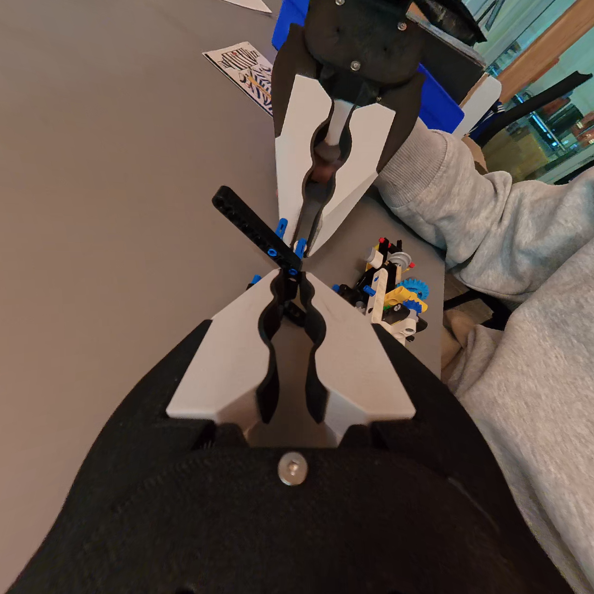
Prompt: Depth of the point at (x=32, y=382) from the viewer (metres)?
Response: 0.102

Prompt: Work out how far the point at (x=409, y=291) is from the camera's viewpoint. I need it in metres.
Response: 0.173

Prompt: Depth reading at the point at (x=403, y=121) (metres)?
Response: 0.152

